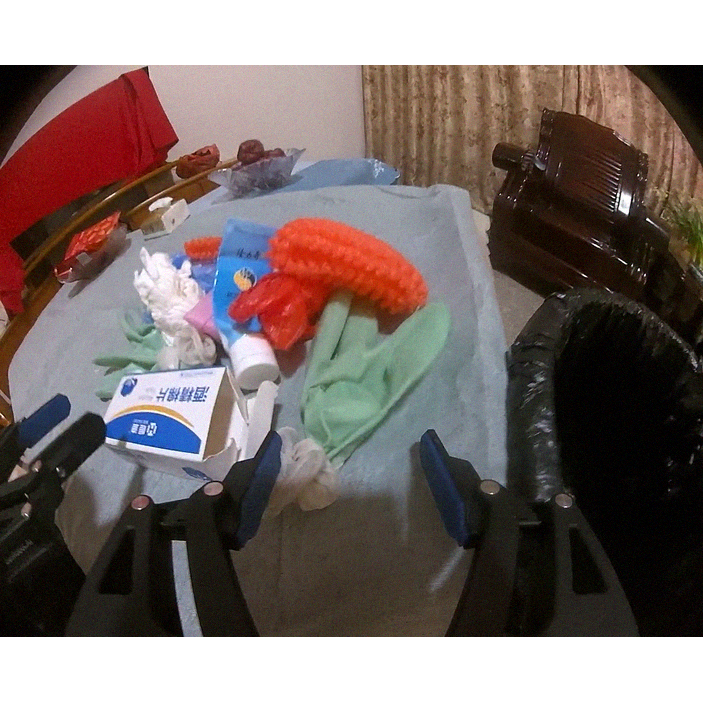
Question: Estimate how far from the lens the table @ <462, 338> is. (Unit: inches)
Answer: 6.3 inches

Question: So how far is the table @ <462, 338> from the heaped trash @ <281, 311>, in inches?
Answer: 4.4 inches

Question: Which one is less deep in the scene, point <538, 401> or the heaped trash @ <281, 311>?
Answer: point <538, 401>

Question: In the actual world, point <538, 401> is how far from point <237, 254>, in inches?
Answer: 8.6 inches

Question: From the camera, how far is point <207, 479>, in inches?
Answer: 4.8 inches

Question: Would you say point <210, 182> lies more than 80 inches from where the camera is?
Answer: nope

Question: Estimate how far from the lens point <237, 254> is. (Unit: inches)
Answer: 7.1 inches

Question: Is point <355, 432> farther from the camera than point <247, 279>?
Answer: nope

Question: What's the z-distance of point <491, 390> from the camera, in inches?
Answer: 5.2 inches

